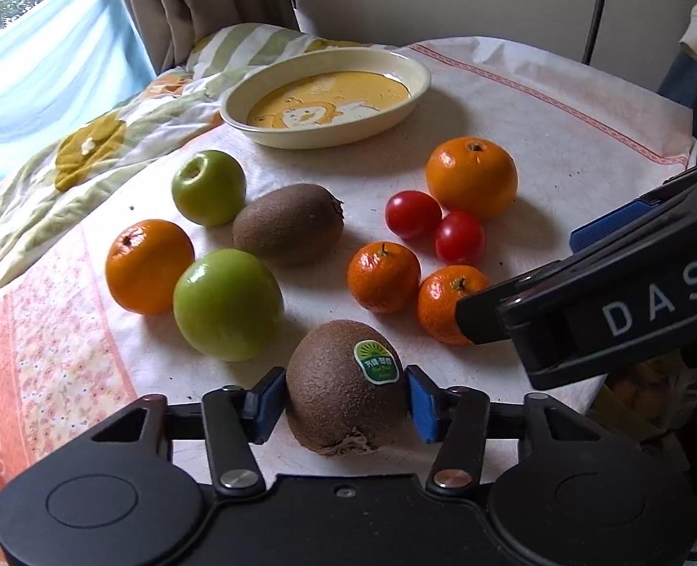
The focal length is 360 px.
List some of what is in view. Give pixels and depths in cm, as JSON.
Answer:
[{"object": "cream duck plate", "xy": [325, 98], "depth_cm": 33.4}, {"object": "pink patterned strip", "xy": [47, 344], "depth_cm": 20.6}, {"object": "stickered kiwi", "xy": [347, 386], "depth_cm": 12.1}]

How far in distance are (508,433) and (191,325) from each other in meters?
0.137

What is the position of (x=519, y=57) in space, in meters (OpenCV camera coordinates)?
(0.205, -0.272, 0.334)

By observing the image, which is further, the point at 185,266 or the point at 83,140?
the point at 83,140

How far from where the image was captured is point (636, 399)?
54.7cm

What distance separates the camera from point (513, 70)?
351 millimetres

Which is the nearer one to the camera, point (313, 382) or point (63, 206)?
point (313, 382)

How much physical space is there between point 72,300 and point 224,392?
22.4 centimetres

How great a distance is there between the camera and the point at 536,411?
8.4 cm

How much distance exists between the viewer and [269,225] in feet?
0.641

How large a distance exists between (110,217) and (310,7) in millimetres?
1319

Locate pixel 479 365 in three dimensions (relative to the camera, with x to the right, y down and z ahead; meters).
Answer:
(0.064, 0.040, 0.165)

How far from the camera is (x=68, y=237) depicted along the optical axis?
280mm

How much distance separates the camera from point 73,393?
17.9cm

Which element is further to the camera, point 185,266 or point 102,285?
point 102,285

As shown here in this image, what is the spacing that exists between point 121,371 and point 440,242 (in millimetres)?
205

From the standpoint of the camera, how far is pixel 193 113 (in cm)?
71.1

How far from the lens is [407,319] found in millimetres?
185
